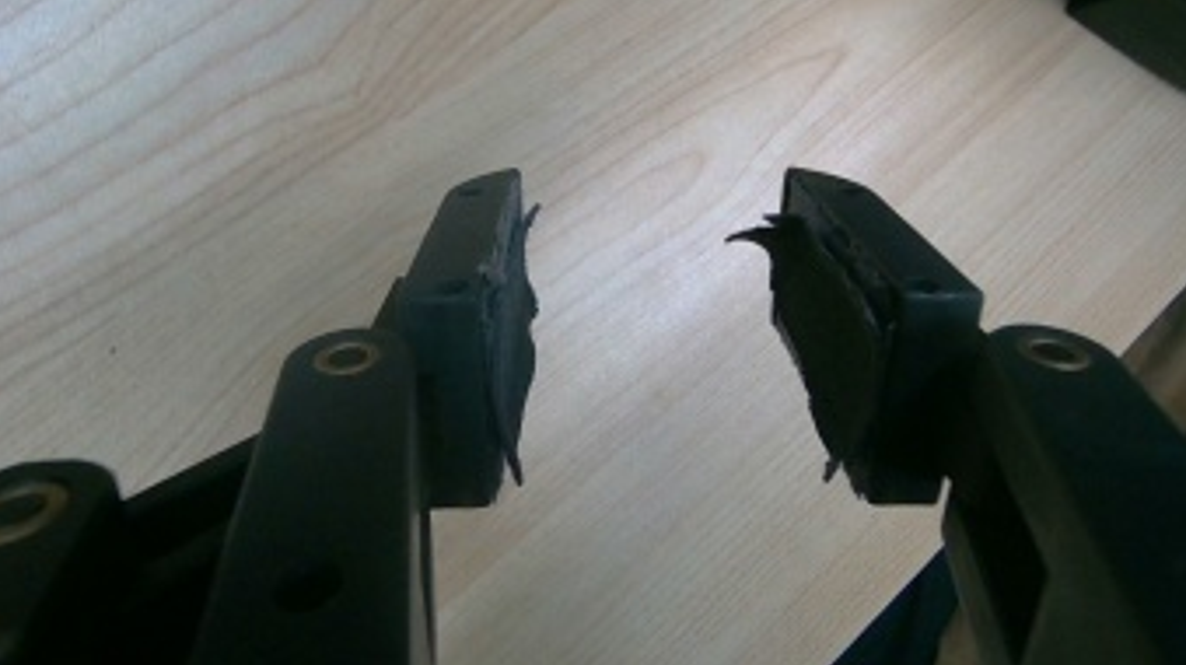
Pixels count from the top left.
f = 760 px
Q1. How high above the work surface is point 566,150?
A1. 0 centimetres

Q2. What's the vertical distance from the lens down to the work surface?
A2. 17 centimetres

